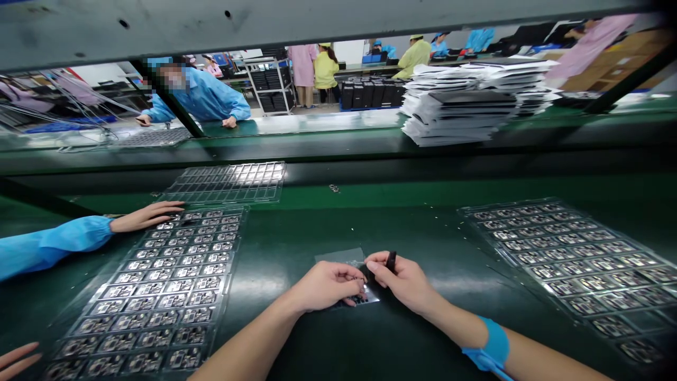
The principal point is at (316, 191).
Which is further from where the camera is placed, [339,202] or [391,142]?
[391,142]

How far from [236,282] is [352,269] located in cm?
24.0

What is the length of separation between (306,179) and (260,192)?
17.3cm

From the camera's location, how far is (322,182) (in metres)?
0.592

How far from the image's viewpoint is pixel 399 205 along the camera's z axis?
1.525 feet

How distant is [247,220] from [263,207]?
0.065 meters

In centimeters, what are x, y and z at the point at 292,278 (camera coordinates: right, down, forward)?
(-4.9, 23.2, 33.8)

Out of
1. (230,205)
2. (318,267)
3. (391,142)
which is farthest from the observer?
(391,142)

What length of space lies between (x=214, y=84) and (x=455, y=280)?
58.06 inches

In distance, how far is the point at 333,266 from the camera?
28.1 centimetres

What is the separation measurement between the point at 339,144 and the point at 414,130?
0.354m

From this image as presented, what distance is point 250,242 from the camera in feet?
1.328

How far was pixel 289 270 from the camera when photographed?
35.1cm

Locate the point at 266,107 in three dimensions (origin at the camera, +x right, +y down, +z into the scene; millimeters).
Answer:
(-904, -2005, 3038)

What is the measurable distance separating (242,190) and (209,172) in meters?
0.227

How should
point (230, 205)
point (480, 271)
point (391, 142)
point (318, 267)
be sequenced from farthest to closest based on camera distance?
point (391, 142) → point (230, 205) → point (480, 271) → point (318, 267)

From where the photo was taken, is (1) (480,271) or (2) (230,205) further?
(2) (230,205)

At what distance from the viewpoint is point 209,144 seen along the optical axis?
960 mm

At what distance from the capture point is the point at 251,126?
4.112ft

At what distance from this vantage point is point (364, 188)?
0.548 m

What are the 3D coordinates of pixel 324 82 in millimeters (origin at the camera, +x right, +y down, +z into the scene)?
(143, -2607, 3039)

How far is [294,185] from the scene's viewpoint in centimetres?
58.1
